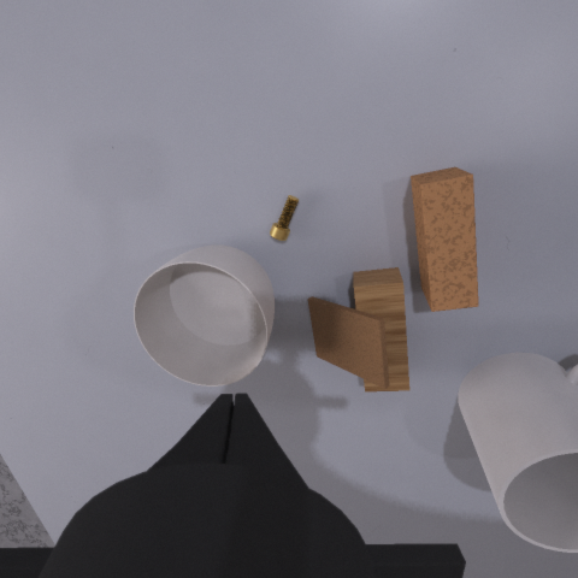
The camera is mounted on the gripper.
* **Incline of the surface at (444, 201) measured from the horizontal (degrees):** 0
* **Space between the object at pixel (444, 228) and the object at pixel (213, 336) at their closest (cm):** 12
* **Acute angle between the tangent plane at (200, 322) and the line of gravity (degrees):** 90
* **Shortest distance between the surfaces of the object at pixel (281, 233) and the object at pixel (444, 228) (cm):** 8
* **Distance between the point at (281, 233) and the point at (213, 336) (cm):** 13
